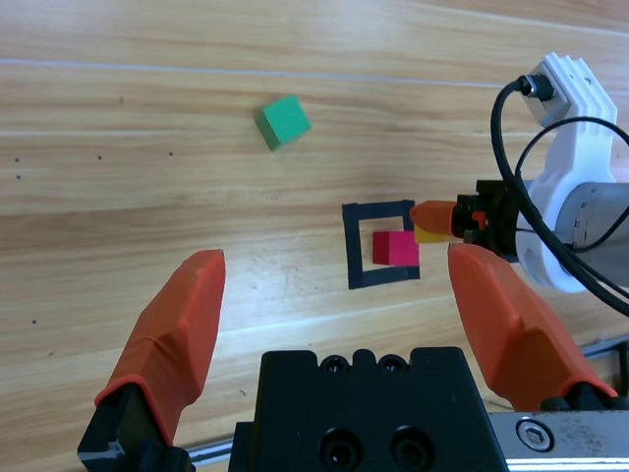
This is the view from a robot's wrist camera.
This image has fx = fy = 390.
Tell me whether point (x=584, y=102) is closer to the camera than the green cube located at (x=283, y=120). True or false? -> true
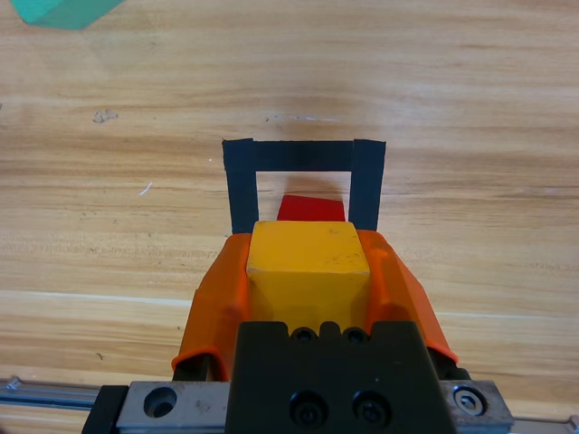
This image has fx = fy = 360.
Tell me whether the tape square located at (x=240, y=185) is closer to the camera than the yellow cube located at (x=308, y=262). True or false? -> false
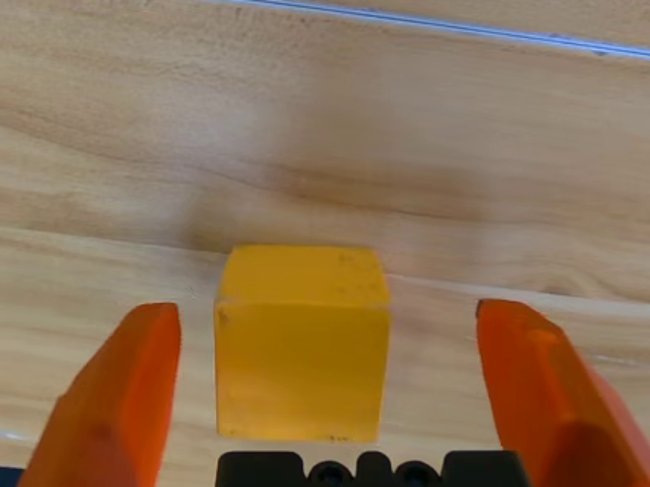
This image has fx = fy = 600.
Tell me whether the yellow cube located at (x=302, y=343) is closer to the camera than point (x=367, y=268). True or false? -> true
